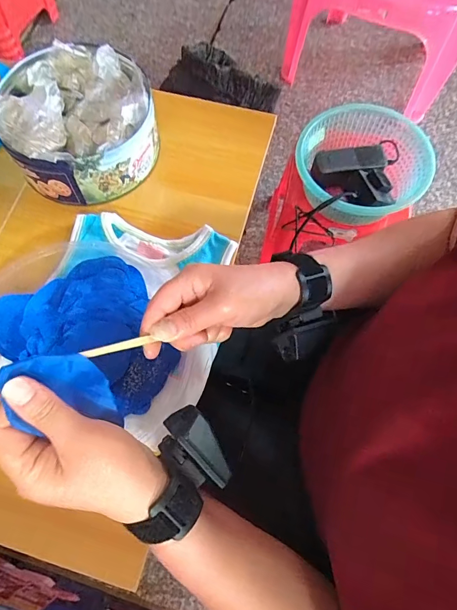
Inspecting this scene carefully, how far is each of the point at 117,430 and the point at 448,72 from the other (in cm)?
130.2

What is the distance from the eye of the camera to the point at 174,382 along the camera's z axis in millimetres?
403

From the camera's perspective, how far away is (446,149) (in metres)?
1.143

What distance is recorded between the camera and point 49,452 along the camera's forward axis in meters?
0.231

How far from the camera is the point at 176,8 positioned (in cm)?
130.2

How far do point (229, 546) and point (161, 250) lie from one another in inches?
12.53

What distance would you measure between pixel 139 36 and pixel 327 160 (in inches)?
35.11

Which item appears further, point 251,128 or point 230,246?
point 251,128

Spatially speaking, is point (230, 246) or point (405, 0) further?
point (405, 0)

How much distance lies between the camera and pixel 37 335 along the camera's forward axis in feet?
1.238

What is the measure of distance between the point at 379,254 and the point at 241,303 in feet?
0.503

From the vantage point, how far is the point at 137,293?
42.1 centimetres

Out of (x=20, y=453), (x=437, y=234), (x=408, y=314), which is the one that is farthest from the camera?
(x=437, y=234)

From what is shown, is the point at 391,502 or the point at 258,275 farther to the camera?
the point at 258,275

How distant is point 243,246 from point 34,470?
2.794ft

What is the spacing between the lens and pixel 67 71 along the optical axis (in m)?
0.500

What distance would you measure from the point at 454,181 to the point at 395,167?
1.459 feet

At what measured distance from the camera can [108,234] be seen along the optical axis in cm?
45.9

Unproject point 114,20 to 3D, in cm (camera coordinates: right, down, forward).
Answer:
(-36.8, -89.6, 125.7)

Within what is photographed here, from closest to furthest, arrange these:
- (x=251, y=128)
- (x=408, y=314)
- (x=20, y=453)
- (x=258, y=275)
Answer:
(x=20, y=453)
(x=408, y=314)
(x=258, y=275)
(x=251, y=128)

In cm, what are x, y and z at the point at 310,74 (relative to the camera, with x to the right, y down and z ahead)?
(24.2, -68.8, 122.0)

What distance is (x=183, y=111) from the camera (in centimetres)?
54.5

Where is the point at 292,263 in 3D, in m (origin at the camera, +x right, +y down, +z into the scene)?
(0.057, -0.035, 0.350)
